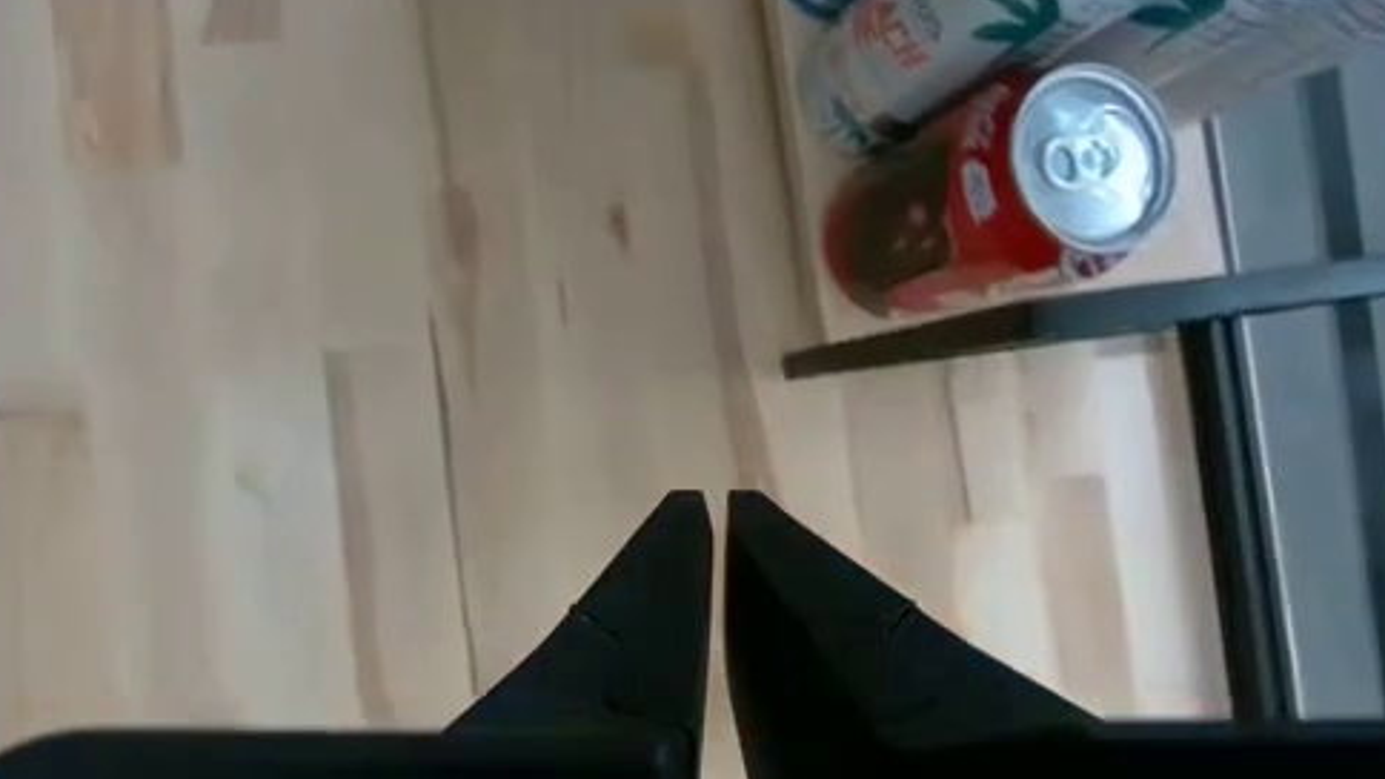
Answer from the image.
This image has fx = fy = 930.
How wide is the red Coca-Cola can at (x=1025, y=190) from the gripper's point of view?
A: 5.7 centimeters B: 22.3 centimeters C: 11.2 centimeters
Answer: A
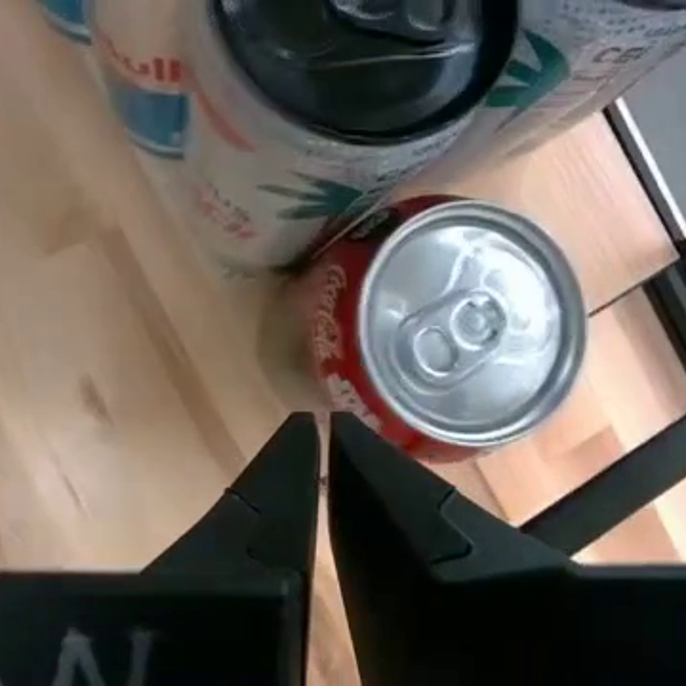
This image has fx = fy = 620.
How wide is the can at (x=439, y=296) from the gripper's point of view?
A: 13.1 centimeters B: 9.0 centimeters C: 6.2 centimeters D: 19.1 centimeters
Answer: C
